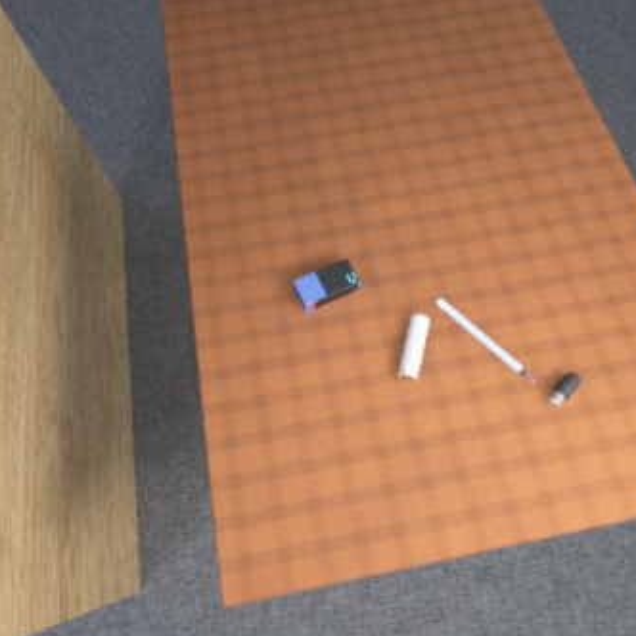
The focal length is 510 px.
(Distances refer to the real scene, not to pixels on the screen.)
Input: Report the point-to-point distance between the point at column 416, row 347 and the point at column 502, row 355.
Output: ~8.9 cm
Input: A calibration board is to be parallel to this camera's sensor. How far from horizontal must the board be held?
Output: ~21 degrees
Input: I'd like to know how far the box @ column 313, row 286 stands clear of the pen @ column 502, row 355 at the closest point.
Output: ~8.2 cm
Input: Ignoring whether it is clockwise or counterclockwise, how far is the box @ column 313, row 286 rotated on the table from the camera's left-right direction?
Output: ~25 degrees
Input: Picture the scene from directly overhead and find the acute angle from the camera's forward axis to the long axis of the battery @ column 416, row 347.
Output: ~17 degrees
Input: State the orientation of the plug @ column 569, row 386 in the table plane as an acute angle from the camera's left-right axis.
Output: ~44 degrees
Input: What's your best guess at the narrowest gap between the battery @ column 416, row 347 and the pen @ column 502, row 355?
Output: ~2.3 cm
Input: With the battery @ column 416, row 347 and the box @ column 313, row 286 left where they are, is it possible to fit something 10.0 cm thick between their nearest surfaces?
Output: no
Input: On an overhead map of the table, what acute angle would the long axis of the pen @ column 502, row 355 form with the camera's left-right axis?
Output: ~45 degrees
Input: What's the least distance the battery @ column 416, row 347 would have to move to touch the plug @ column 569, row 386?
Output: ~12.6 cm
